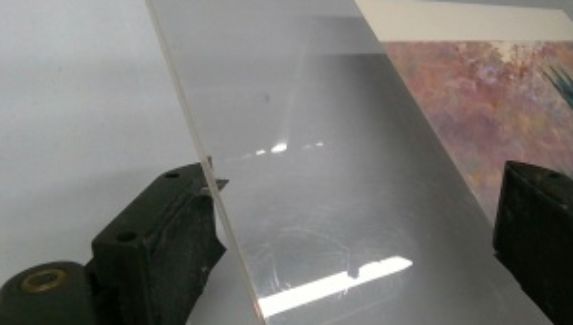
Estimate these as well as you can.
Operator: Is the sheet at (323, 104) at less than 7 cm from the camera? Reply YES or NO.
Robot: NO
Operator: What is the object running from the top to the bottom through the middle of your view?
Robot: It is a clear, shiny flat sheet that looks like plastic or glass.
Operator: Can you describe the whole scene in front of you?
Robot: A clear, glossy sheet with bright reflections and light scratches runs through the middle of the view, between two black gripper fingers. Behind it to the right is a colorful picture in pinks, purples and oranges with a pale border. The surface to the left is plain and light grey.
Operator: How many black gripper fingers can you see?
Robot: Two fingers
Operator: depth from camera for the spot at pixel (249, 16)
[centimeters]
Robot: The distance between the lens and the spot at pixel (249, 16) is 16.1 cm.
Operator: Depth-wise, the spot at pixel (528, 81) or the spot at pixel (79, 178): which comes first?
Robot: The spot at pixel (528, 81) and the spot at pixel (79, 178) differ in depth, and the closer of them is the spot at pixel (79, 178).
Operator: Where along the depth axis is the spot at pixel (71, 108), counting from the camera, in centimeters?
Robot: The image puts the spot at pixel (71, 108) at a depth of 12.3 cm.
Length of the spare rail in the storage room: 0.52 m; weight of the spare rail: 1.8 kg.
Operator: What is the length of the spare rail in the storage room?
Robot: The spare rail in the storage room is 0.52 m long.
